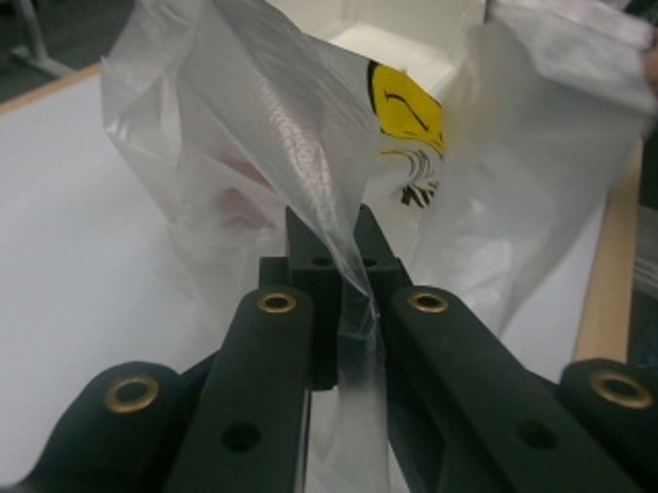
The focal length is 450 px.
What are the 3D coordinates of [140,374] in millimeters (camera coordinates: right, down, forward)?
(-26, 18, 59)

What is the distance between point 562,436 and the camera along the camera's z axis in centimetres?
5.2

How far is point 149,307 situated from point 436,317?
243mm

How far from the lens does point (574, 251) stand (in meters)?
0.38

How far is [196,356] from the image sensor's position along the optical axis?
0.26 metres

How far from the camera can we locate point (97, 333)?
258 mm

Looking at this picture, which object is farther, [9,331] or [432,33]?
[432,33]

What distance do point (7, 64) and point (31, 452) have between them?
199.0 centimetres

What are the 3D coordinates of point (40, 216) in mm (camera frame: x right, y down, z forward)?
(-214, -22, 314)

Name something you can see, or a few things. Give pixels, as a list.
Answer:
- bag (270, 114)

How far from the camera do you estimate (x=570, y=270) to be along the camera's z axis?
0.36 metres

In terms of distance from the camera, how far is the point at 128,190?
0.35 metres

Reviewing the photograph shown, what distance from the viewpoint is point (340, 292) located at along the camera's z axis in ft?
0.29

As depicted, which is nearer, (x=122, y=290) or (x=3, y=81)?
(x=122, y=290)

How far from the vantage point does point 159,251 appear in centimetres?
31.0

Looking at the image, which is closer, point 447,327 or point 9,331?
point 447,327

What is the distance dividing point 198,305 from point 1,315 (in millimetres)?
120
